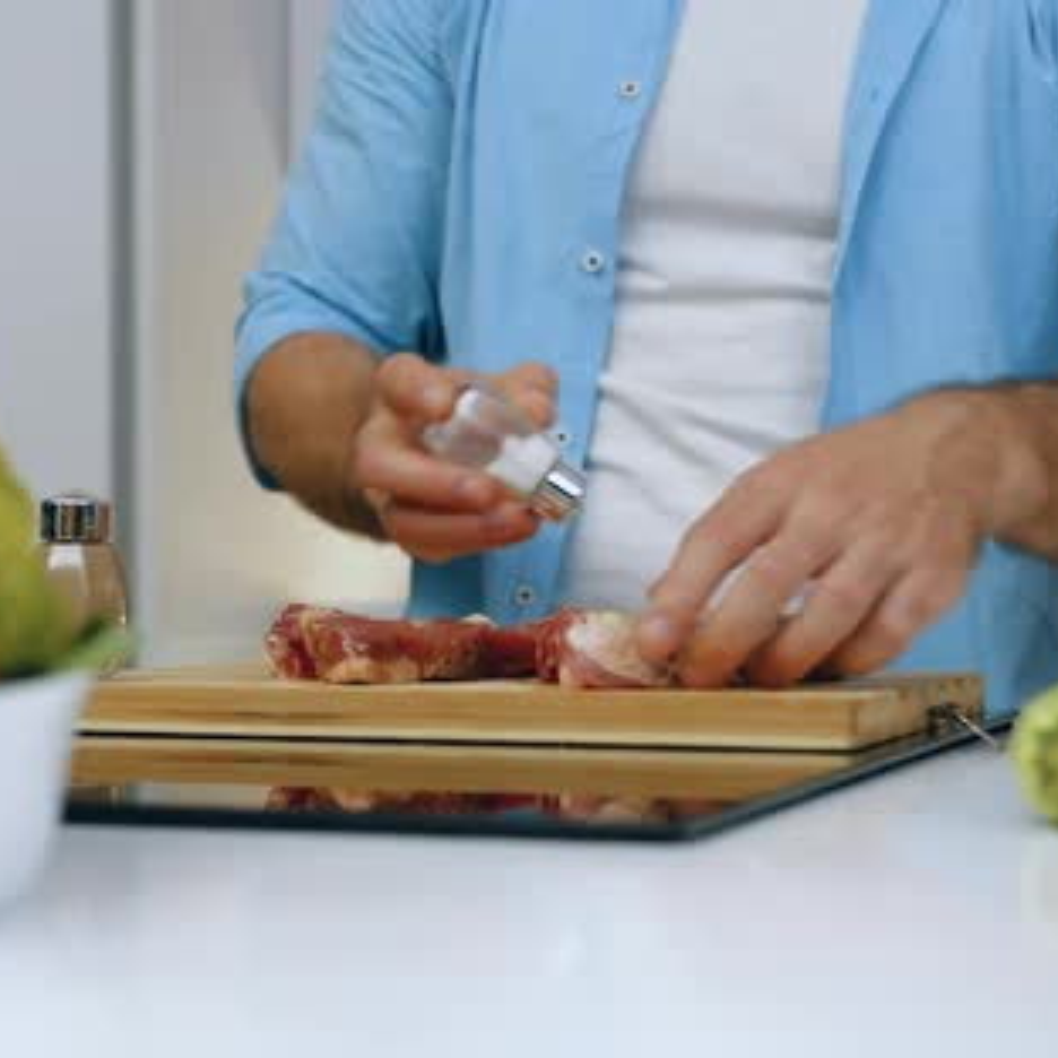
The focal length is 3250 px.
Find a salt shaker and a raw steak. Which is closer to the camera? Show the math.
Salt shaker: at (83, 557), depth: about 172.5 cm
Raw steak: at (459, 649), depth: about 154.7 cm
Comparison: 154.7 < 172.5
Answer: raw steak
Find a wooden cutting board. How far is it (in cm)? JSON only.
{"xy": [523, 710], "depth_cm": 142.3}
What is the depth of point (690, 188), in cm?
189.2
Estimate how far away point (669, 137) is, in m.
1.91
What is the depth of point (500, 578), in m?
1.91
